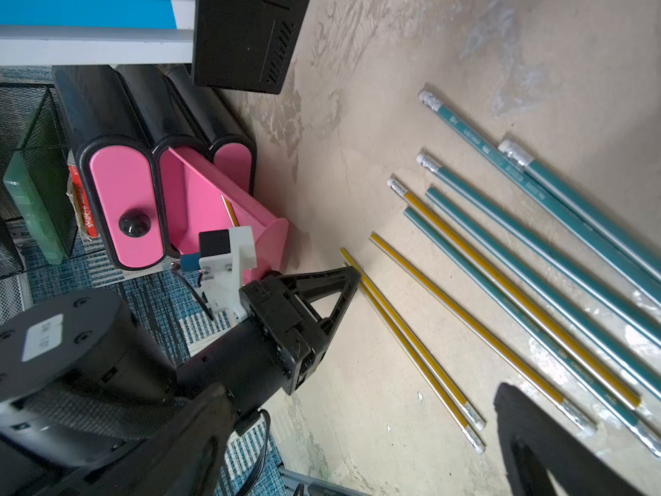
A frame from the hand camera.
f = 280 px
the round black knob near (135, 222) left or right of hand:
left
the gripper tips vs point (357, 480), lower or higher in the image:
higher
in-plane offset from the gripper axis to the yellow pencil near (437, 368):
right 2.5 inches and down 4.1 inches
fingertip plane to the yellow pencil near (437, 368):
4.2 inches
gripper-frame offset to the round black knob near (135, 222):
left 10.8 inches, down 1.5 inches and forward 9.7 inches
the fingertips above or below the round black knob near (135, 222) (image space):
below
